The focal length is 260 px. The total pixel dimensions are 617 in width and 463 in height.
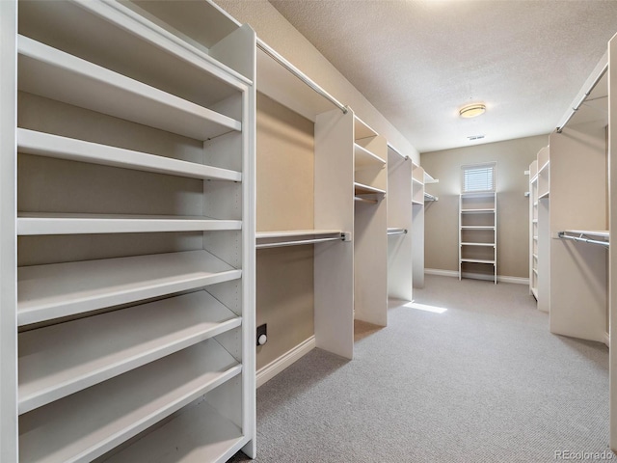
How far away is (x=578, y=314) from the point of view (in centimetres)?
245

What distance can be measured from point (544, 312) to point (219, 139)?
13.4 feet

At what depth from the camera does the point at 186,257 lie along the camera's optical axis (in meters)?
1.22

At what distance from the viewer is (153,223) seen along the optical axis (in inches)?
34.9

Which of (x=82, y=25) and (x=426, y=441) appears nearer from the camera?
(x=82, y=25)

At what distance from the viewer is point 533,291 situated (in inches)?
150

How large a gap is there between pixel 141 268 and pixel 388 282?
11.1ft

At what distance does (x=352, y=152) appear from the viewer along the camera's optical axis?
2059 mm

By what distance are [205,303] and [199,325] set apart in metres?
0.18

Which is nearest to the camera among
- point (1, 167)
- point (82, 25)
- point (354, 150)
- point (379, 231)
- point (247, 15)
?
point (1, 167)

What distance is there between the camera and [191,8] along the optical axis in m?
1.08

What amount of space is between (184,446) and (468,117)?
4.60 m

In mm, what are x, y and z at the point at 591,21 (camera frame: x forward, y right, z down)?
(2000, 2162, -1602)

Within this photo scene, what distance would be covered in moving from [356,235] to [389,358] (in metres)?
1.29

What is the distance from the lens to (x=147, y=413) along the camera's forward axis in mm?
893

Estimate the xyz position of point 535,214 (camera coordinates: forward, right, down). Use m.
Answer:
(3.69, 3.20, -0.24)

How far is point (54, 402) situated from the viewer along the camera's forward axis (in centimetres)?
94

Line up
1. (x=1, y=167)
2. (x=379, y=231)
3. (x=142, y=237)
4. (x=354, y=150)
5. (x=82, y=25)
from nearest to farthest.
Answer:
(x=1, y=167) < (x=82, y=25) < (x=142, y=237) < (x=354, y=150) < (x=379, y=231)

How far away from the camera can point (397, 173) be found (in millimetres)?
3615

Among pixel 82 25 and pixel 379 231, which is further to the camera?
pixel 379 231

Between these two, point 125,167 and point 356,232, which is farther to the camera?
point 356,232

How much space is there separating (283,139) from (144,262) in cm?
129

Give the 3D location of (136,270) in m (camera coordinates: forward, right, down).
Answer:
(1.00, -0.66, 0.15)
